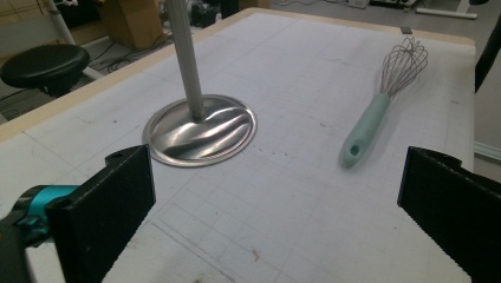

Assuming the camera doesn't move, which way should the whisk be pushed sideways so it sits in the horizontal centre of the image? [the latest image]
left
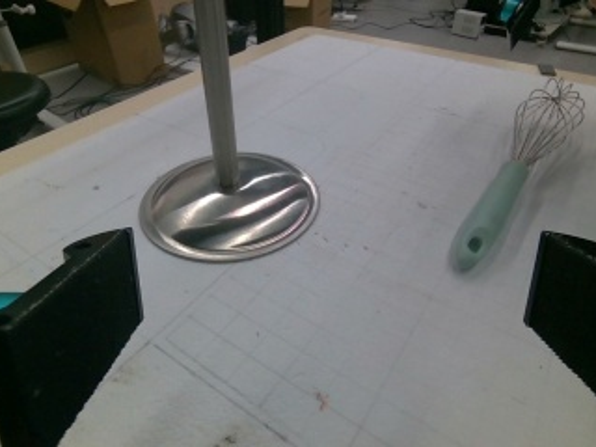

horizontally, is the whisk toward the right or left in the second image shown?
right
